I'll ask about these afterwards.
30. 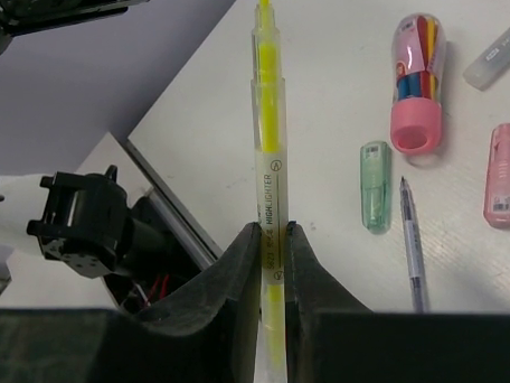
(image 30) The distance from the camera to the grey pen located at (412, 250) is 34 cm.
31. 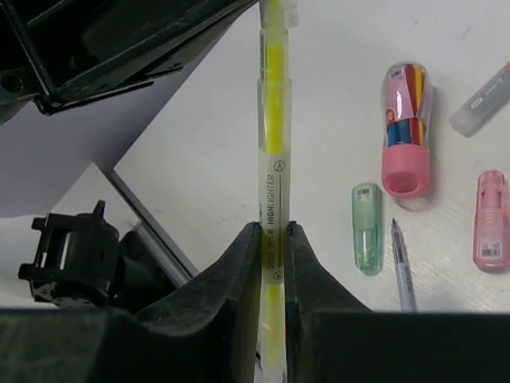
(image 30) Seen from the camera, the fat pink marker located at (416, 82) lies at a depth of 37 cm.
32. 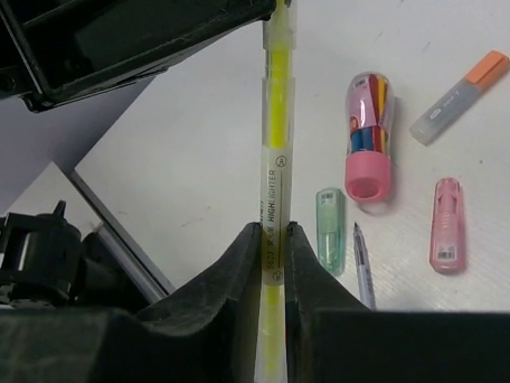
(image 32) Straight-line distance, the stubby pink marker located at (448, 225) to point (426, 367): 36 cm.
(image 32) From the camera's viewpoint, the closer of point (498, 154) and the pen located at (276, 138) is the pen located at (276, 138).
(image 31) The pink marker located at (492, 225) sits 33 cm from the camera.
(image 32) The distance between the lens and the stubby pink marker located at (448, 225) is 36 cm.
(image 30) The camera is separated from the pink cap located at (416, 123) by 35 cm.
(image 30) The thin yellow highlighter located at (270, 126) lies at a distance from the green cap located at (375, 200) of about 27 cm.
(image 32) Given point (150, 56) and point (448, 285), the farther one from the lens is point (448, 285).
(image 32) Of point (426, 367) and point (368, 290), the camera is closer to point (426, 367).
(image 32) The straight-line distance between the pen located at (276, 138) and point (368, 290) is 28 cm.
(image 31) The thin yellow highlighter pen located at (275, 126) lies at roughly 13 cm from the camera.
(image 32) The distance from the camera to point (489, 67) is 40 cm.
